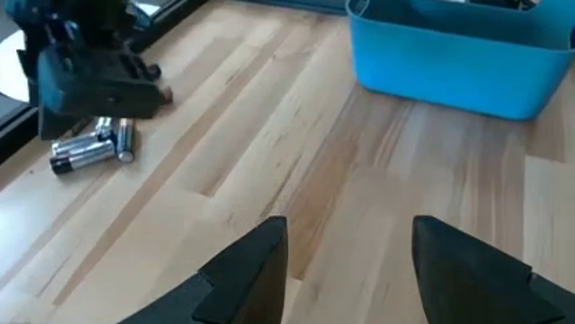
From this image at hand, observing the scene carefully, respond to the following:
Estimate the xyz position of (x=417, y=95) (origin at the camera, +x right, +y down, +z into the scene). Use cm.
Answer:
(12.2, -6.2, 40.8)

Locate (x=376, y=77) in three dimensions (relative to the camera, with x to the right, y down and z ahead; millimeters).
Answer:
(84, -79, 413)

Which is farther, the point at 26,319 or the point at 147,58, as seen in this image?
the point at 147,58

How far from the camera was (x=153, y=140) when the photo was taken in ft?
1.298

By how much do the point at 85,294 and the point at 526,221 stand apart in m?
0.301

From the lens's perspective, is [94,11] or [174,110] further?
[174,110]

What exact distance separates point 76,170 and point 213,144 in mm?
111

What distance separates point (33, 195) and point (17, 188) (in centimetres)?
1.9

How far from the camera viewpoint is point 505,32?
44.8 centimetres

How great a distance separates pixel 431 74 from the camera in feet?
1.257

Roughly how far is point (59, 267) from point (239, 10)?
40.1cm

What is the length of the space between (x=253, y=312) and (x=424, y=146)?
32.8 cm

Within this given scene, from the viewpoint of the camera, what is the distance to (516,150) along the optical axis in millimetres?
363

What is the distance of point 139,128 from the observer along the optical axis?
16.11 inches

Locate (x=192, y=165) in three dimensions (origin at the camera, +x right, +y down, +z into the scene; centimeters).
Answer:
(-7.7, 0.3, 36.9)

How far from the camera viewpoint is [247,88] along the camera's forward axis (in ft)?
1.471

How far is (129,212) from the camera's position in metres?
0.335

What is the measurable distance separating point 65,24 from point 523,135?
14.01 inches

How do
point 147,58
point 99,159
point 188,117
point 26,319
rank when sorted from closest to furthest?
1. point 26,319
2. point 99,159
3. point 188,117
4. point 147,58

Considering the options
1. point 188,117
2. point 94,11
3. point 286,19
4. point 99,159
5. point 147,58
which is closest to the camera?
point 94,11

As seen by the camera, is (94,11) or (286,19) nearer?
(94,11)

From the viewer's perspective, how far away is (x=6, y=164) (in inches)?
14.99

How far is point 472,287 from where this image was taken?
7.4 cm
